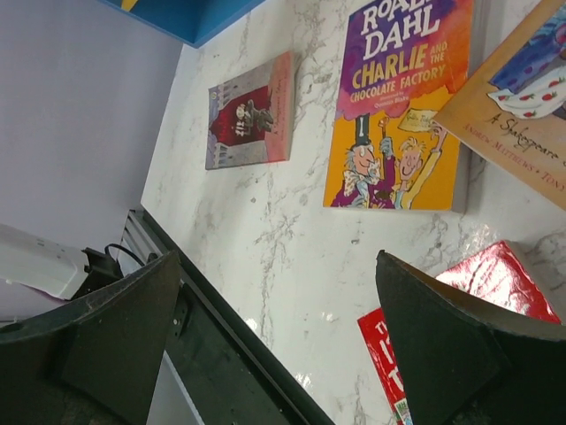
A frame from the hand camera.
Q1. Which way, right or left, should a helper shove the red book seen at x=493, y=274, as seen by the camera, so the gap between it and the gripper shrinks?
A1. Left.

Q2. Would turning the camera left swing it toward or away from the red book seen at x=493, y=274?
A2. Away from.

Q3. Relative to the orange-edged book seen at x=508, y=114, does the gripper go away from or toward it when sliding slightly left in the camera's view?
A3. Away from.

